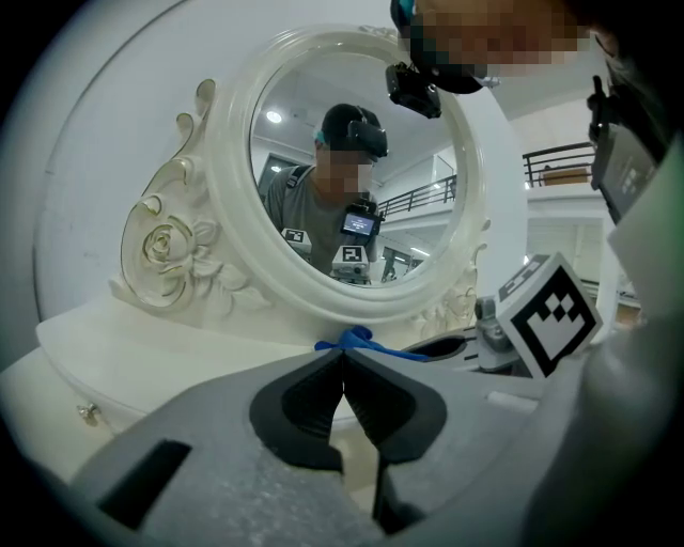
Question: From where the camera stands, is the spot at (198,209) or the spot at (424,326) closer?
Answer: Pretty sure it's the spot at (198,209).

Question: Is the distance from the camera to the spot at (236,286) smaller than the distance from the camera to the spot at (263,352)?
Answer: yes

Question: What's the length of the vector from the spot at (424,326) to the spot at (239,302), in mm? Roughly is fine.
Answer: Looks like 332mm.

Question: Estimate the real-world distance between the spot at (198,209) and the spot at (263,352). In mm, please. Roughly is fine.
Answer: Estimated: 210mm.

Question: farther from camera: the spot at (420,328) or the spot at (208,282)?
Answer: The spot at (420,328) sits farther back.

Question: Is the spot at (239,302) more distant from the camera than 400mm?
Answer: no

